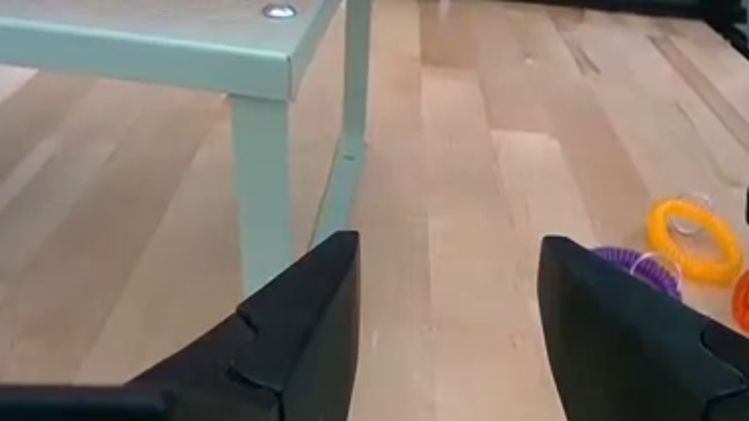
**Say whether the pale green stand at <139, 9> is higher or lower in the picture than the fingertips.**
Higher.

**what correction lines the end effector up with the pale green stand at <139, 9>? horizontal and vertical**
Left 78 mm and up 30 mm.

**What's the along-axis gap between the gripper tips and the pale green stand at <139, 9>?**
84 mm.

